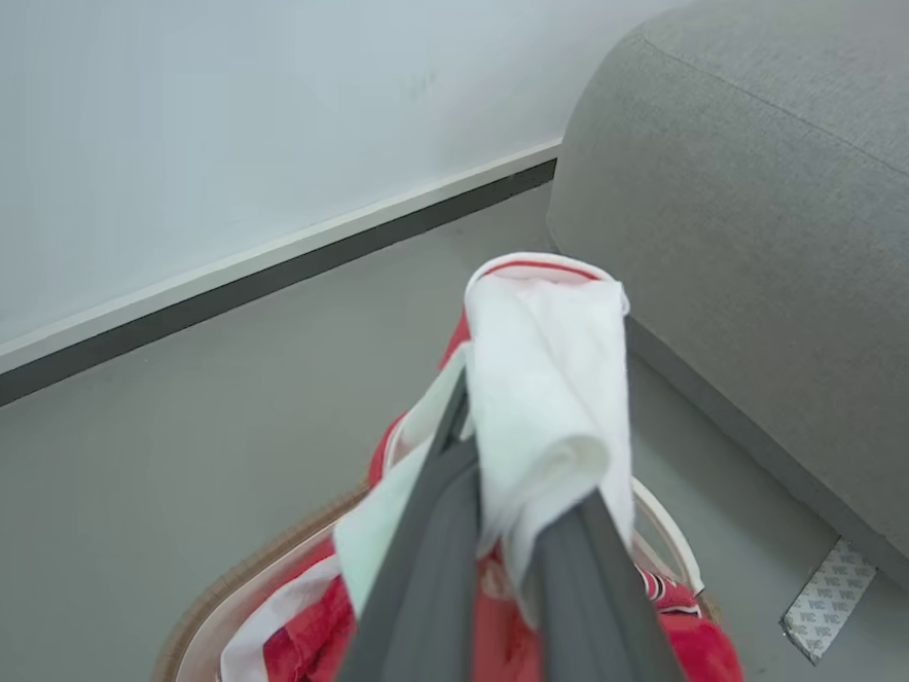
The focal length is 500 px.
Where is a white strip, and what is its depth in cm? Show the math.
Location: (828, 600)
Edge pixels: (805, 584), (850, 616)
Size in the image = sqrt((850 - 805)^2 + (616 - 584)^2) = 55 px
Actual size: about 4.7 cm
Distance from the camera = focal length * actual size / size in the image = 500 * 4.7 / 55 = 42.7 cm
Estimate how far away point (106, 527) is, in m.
0.445
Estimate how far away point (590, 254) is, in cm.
51.1
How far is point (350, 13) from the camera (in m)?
0.480
